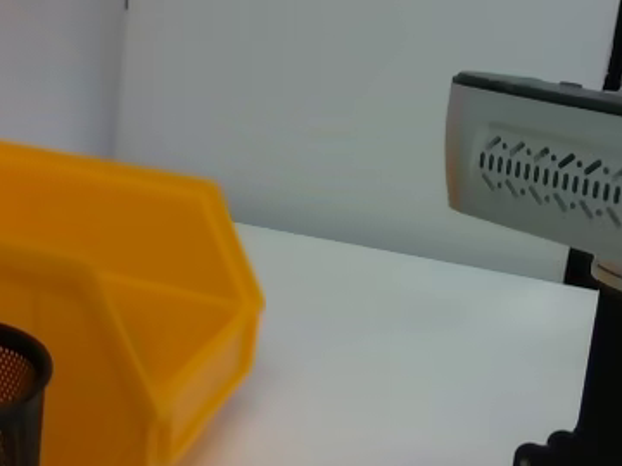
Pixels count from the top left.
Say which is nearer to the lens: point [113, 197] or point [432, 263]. point [113, 197]
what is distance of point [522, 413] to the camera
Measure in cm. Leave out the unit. 59.8
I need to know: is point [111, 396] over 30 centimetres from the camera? yes
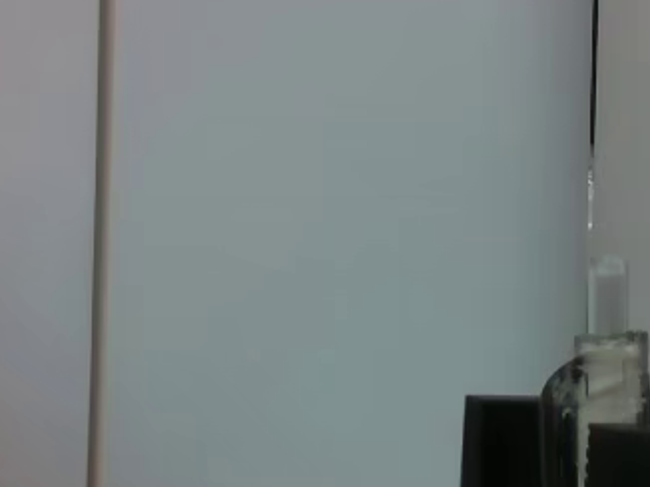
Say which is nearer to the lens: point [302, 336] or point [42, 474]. point [42, 474]
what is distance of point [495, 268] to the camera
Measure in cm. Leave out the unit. 66.2
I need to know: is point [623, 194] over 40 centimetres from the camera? yes
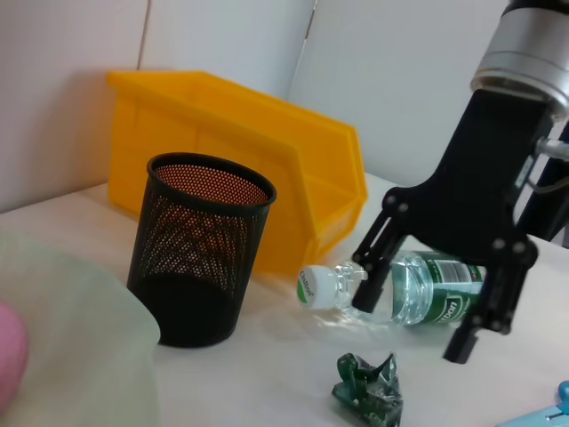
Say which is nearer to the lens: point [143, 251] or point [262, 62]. point [143, 251]
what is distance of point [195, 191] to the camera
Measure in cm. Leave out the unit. 38.0
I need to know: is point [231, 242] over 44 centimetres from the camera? no
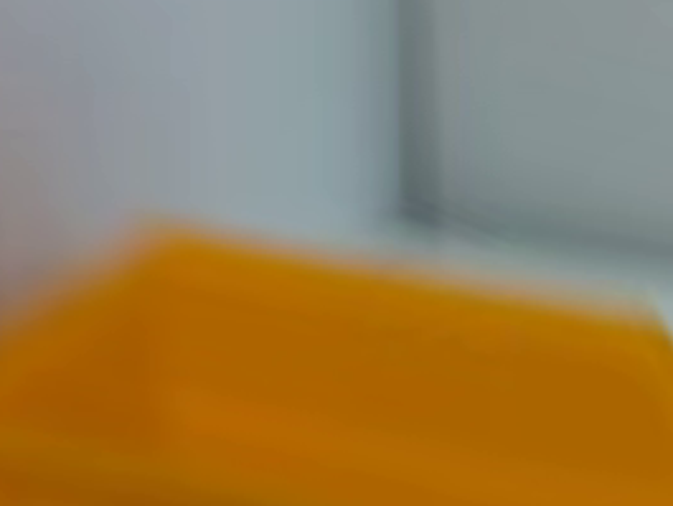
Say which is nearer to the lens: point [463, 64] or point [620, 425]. point [620, 425]
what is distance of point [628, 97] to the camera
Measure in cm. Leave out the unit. 90.5
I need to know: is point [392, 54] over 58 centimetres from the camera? yes
